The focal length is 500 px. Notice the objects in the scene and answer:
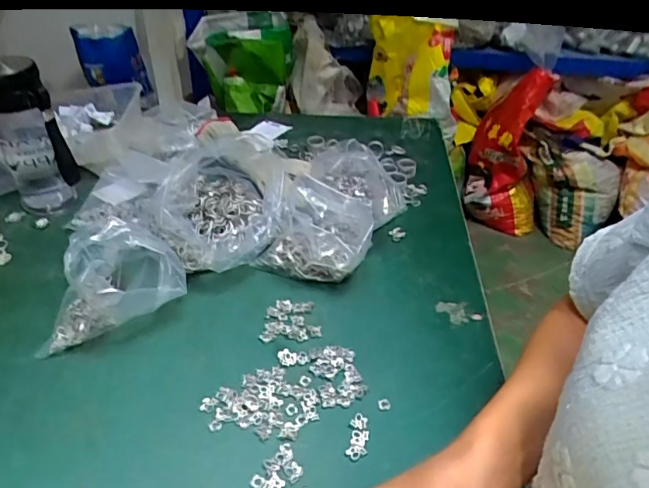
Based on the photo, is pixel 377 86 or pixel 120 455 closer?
pixel 120 455

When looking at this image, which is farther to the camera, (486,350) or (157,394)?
(486,350)

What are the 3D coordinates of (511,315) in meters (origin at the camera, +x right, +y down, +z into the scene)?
(0.570, 0.218, 1.531)

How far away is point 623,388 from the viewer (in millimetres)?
221

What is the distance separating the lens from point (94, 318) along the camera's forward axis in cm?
50.2

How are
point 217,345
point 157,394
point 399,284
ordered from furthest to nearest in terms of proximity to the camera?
point 399,284 → point 217,345 → point 157,394

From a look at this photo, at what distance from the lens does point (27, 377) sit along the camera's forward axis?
460 millimetres

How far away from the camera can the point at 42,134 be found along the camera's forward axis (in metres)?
0.606

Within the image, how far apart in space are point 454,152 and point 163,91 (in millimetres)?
1234

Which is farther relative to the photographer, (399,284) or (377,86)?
(377,86)

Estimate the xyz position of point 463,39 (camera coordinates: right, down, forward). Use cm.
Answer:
(43.9, -64.5, 158.7)

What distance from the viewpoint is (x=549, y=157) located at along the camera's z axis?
1743 mm

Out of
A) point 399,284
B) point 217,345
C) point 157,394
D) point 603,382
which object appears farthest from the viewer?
point 399,284

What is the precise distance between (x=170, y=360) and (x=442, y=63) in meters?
1.373

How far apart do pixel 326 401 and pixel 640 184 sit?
1.630m

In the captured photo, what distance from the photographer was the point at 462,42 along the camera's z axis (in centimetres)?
159.0

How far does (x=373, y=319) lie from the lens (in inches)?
20.28

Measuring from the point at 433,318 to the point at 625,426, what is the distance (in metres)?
0.308

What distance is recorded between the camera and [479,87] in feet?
5.768

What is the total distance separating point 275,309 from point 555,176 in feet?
5.091

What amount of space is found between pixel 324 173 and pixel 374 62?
108.9cm

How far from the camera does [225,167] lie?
61.7 cm

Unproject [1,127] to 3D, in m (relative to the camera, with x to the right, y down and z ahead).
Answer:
(-0.380, -0.136, 0.592)
